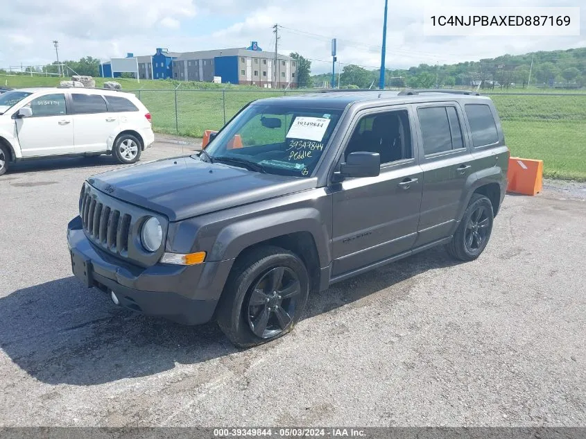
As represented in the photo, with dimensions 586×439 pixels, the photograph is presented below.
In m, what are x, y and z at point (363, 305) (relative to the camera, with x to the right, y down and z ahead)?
(0.65, 0.79, 4.78)

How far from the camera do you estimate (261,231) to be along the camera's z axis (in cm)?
368

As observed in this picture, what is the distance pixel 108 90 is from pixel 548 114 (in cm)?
2520

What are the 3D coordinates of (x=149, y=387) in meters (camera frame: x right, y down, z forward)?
(-0.95, 1.11, 3.43)

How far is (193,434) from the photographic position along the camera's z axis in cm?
299

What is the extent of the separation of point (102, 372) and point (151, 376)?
0.34 m

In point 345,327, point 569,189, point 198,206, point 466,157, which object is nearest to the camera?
point 198,206

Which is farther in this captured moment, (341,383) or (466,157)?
(466,157)

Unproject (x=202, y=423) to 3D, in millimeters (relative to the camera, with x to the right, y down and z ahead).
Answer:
(-541, 1215, 3080)

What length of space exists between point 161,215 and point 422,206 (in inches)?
104

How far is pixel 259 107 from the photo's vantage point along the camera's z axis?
5.20 m

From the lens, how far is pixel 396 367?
12.2 ft

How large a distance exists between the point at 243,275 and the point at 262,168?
1.05m

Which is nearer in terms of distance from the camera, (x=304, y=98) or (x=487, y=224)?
(x=304, y=98)

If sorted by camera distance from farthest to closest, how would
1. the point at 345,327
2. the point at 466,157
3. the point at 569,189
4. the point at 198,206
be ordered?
the point at 569,189, the point at 466,157, the point at 345,327, the point at 198,206

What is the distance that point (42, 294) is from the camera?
4.82m

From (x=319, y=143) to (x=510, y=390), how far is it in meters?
2.33

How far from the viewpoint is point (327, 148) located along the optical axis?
425cm

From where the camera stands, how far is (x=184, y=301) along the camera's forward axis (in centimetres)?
349

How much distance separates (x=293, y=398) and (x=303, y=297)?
97cm

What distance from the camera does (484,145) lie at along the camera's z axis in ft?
19.4

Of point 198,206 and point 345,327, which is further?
point 345,327

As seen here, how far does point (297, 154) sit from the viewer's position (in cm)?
437
